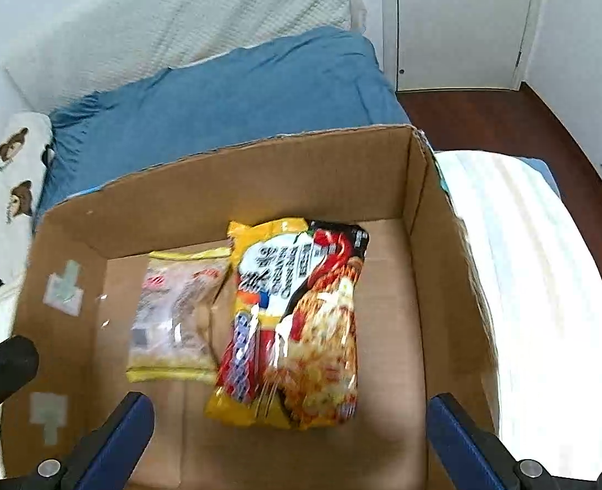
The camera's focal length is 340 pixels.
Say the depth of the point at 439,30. Its depth is about 4.6 feet.
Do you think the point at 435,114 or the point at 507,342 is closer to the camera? The point at 507,342, I think.
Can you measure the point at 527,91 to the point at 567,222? Straight line: 6.0 feet.
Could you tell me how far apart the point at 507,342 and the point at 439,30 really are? Roughly 5.8 feet.
